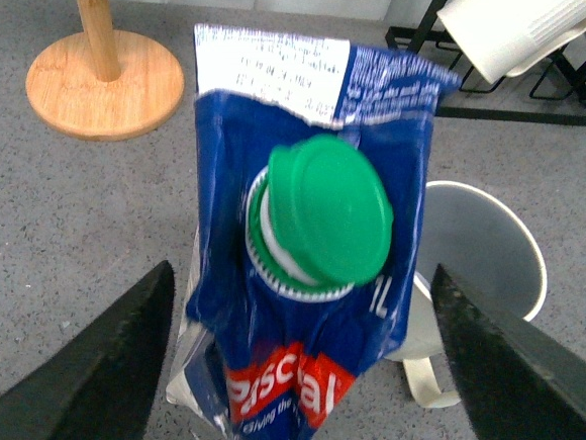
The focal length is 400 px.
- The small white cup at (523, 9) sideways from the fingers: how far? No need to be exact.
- 0.19 m right
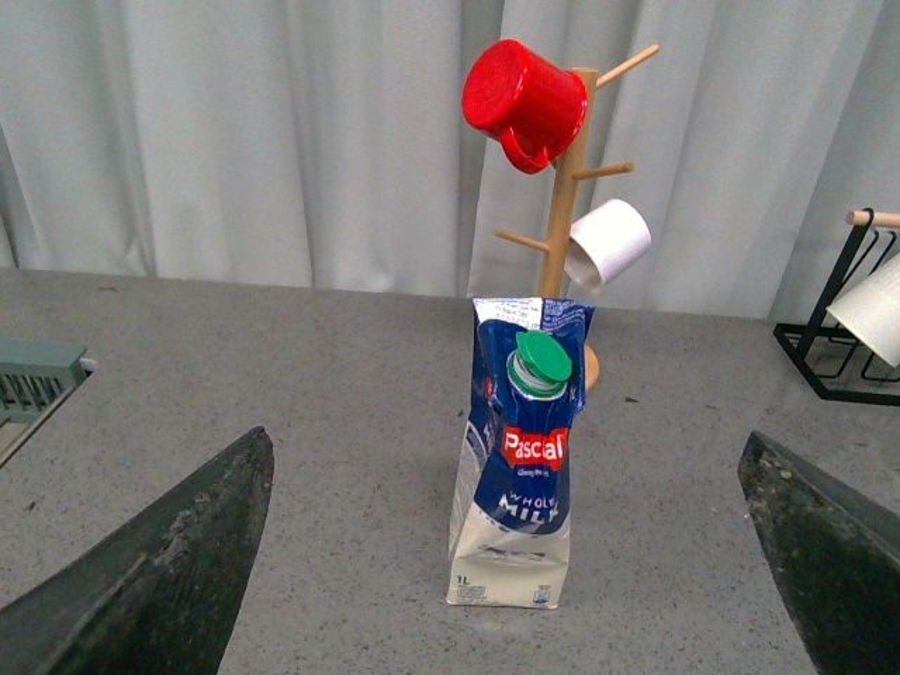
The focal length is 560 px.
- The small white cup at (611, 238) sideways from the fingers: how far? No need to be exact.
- 0.14 m right
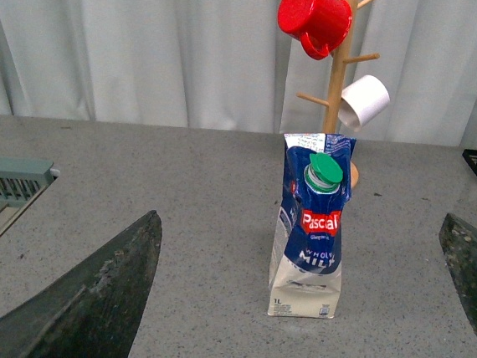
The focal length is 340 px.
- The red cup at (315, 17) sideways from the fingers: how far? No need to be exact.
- 0.05 m right
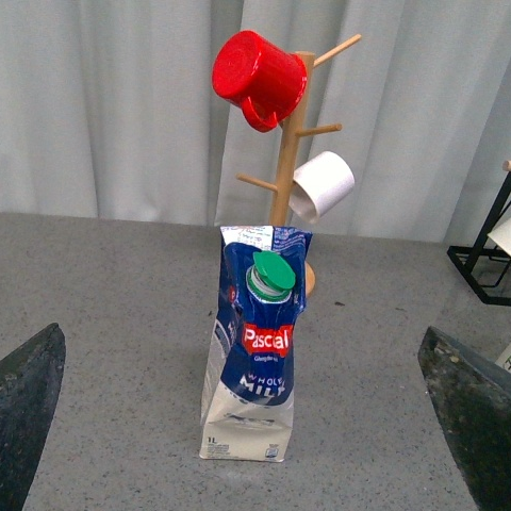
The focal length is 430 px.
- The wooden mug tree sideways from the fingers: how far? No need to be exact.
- 0.09 m right
